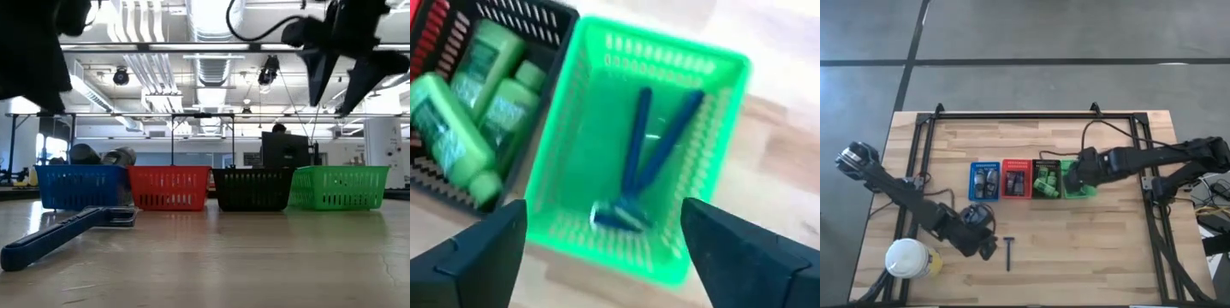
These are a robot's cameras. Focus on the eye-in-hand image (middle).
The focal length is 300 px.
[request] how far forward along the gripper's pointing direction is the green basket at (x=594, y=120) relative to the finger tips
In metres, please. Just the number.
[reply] 0.149
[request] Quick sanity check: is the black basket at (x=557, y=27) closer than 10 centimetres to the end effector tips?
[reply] no
